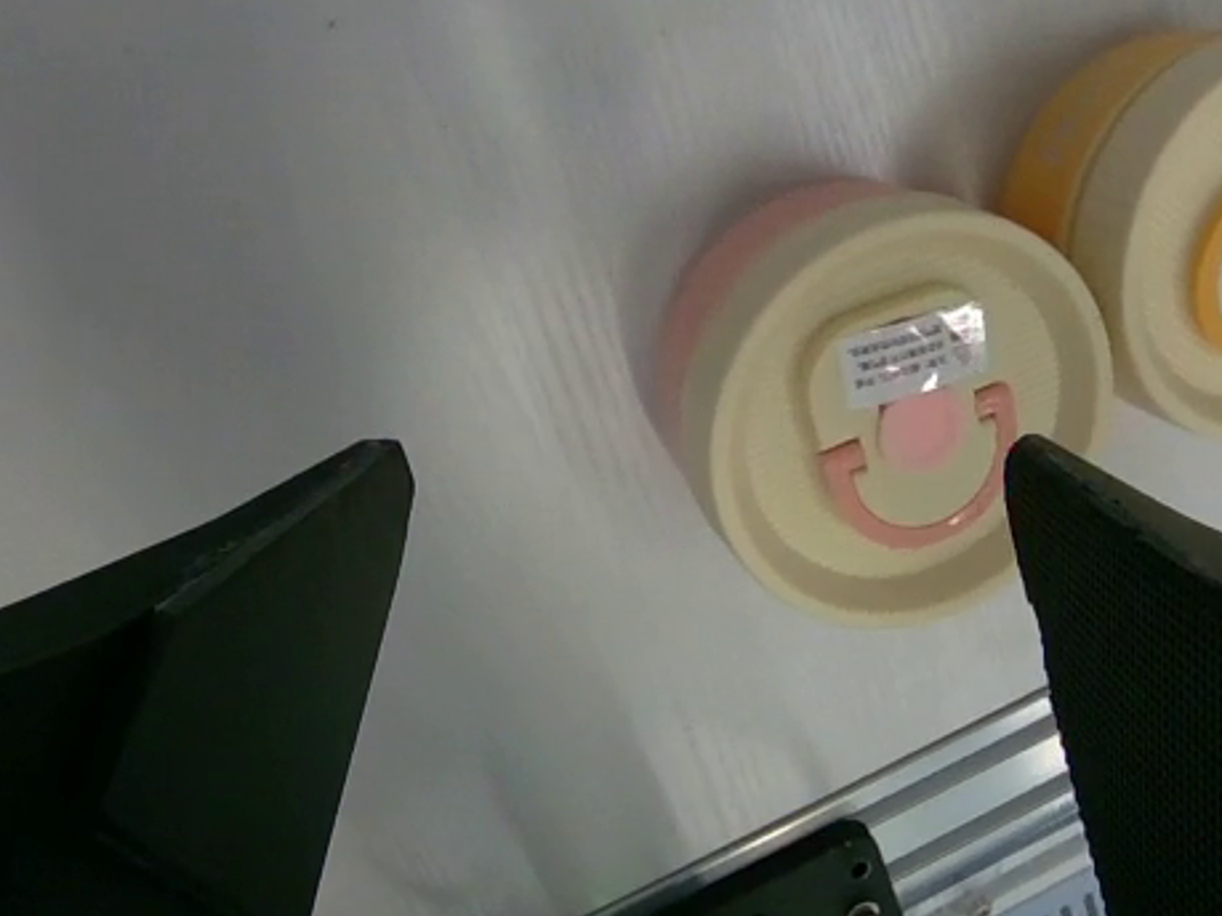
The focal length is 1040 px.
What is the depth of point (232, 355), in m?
0.276
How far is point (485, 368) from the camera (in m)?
0.296
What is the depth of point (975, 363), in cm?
26.7
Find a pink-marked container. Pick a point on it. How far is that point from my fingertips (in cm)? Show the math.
Where the fingertips would meet: pixel (696, 460), depth ≈ 14.9 cm
Pink-marked container: pixel (863, 344), depth ≈ 25.6 cm
Forward = object depth - fingertip depth = 25.6 - 14.9 = 10.7 cm
Right of the fingertips ≈ 4.2 cm
Down from the fingertips ≈ -1.5 cm
Distance = √(forward² + right² + down²) = √(10.7² + 4.2² + (-1.5)²) = 11.6 cm
